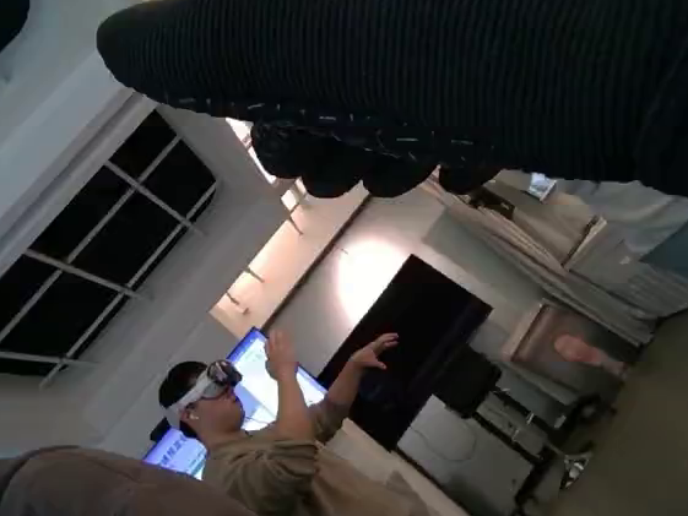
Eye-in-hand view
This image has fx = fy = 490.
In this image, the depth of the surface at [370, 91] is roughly 67 mm.
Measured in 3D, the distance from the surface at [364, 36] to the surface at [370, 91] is 7 mm.
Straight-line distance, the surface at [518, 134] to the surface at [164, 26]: 57 mm.
